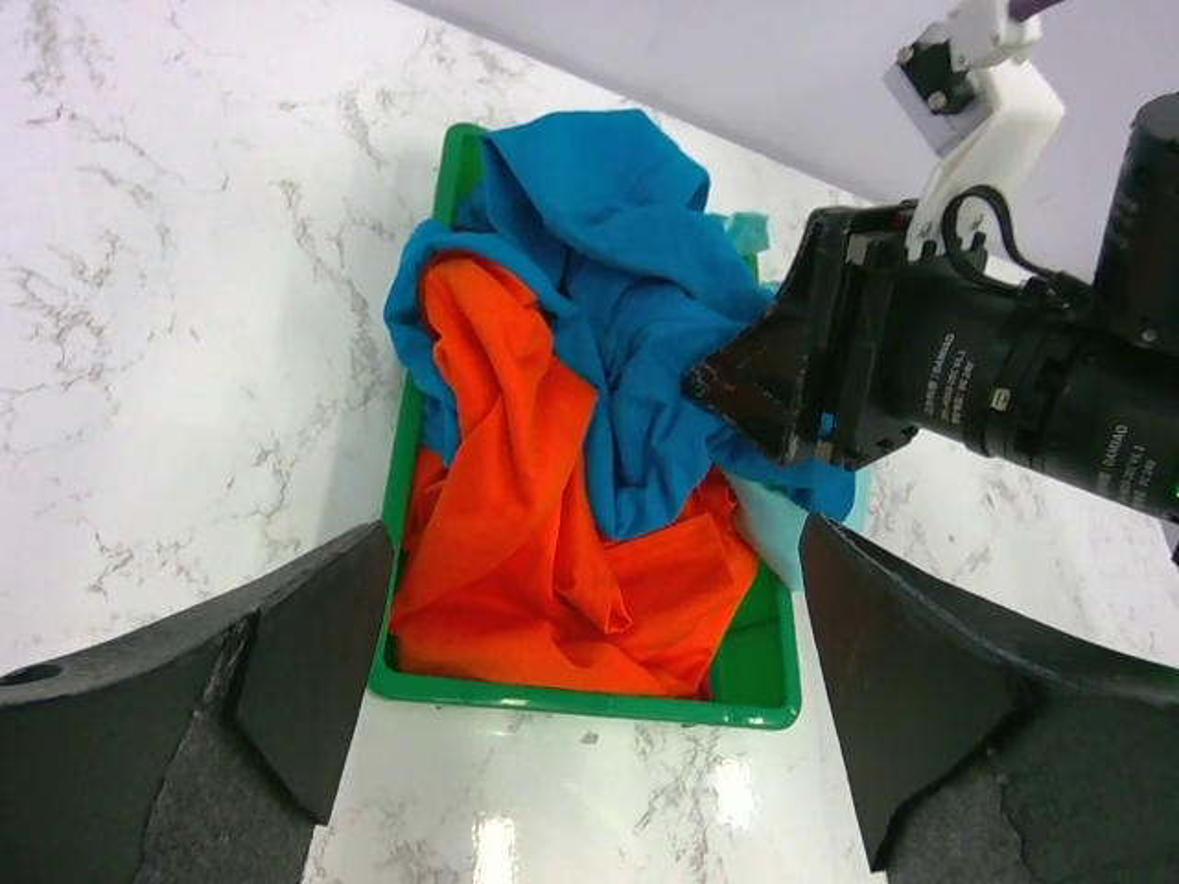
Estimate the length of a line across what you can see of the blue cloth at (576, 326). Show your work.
Physical span ≈ 21.2 cm
Edge pixels: (489, 135), (666, 523)
Apparent span = sqrt((666 - 489)^2 + (523 - 135)^2) = 426 px
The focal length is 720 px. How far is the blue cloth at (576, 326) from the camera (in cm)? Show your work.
Distance = focal length * physical span / apparent span = 720 * 21.2 / 426 = 35.8 cm
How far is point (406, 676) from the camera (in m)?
0.326
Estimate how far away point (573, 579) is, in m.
0.342
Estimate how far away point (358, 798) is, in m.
0.350
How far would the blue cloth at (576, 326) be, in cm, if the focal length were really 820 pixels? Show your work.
Distance = focal length * physical span / apparent span = 820 * 21.2 / 426 = 40.8 cm
